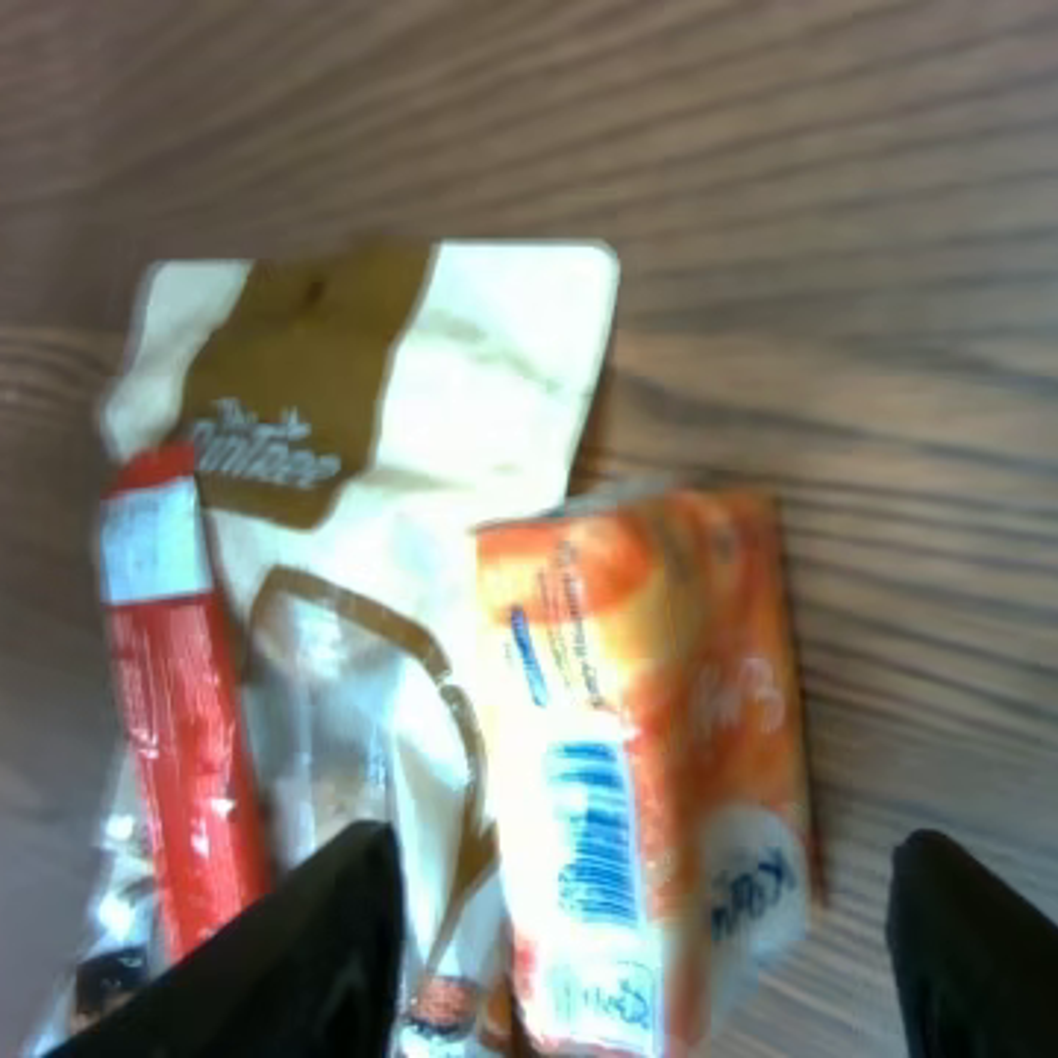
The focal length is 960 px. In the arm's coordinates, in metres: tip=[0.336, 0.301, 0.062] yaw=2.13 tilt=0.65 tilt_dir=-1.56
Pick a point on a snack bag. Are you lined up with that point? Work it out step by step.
Snack bag: at (642, 700)
Where the gripper would land if lowered straight down: (892, 704)
Error right in the image ≈ -0.018 m
Error up in the image ≈ 0.009 m
Image right, in the arm's axes = (cos(yaw), sin(yaw)) = (cos(2.13), sin(2.13)) = (-0.531, 0.848)
Image up, in the arm's axes = (-sin(yaw), cos(yaw)) = (-0.848, -0.531)
Move = error right × image right + error up × image up = -0.018 × (-0.531, 0.848) + 0.009 × (-0.848, -0.531) = (0.002, -0.020) m
Goal = tip + move = (0.336, 0.301) + (0.002, -0.020) = (0.338, 0.281) m
Distance to move = √(0.002² + (-0.020)²) = 0.02010 m
Lined up (within 0.02 m)? 0.02010 ≥ 0.02, so no
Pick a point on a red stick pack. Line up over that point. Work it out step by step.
Red stick pack: at (177, 692)
Where the gripper would land if lowered straight down: (892, 704)
Error right in the image ≈ -0.150 m
Error up in the image ≈ -0.016 m
Image right, in the arm's axes = (cos(yaw), sin(yaw)) = (cos(2.13), sin(2.13)) = (-0.531, 0.848)
Image up, in the arm's axes = (-sin(yaw), cos(yaw)) = (-0.848, -0.531)
Move = error right × image right + error up × image up = -0.150 × (-0.531, 0.848) + (-0.016) × (-0.848, -0.531) = (0.093, -0.119) m
Goal = tip + move = (0.336, 0.301) + (0.093, -0.119) = (0.429, 0.182) m
Distance to move = √(0.093² + (-0.119)²) = 0.151 m
Lined up already (within 0.02 m)? 0.151 ≥ 0.02, so no
